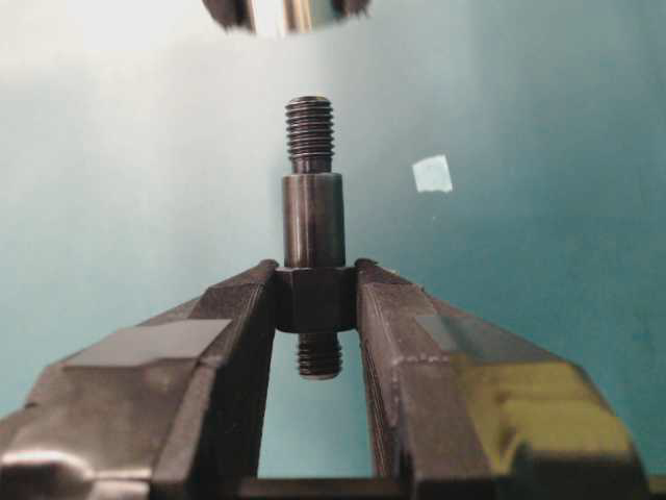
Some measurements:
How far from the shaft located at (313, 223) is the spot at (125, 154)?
I'd say 122mm.
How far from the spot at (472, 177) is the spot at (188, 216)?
I'd say 98mm.
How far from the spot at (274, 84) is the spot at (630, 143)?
I'd say 123mm.
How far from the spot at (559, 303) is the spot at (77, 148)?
I'd say 180mm.
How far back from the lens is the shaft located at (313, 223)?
Around 156mm.
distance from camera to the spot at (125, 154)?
Its depth is about 250mm.
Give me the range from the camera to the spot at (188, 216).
Maybe 237mm.
